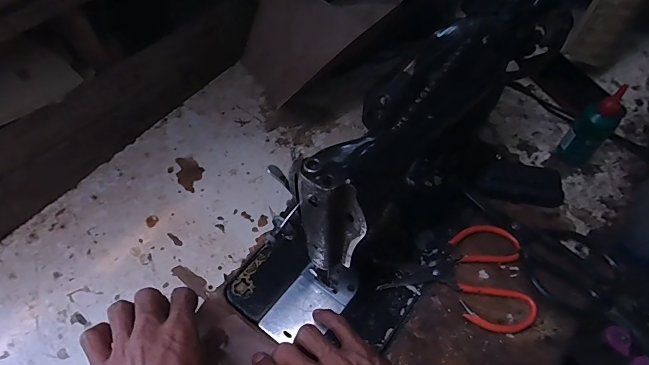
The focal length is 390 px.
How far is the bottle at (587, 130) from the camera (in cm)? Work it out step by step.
Edges: (628, 85), (560, 160)
Real size ≈ 12.7 cm
Size in the image = √((628 − 560)² + (160 − 85)²) = 101 px
Distance from the camera = focal length × real size ÷ size in the image = 390 × 12.7 ÷ 101 = 49.0 cm
